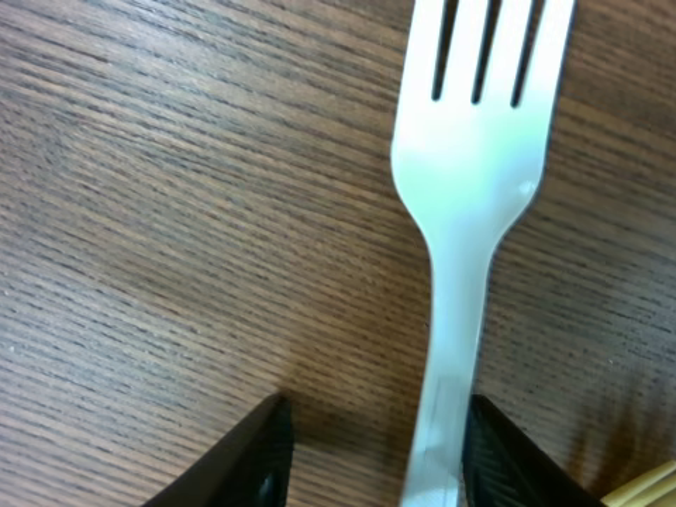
### how far left-right is the white utensil handle relative to the hand
right by 0.7 in

### In the gripper frame, what's the up/down move from the current aim to the white utensil handle?
up by 1.2 in

### Give the along-axis distance from the fingertip plane to the white utensil handle.
~0.4 in

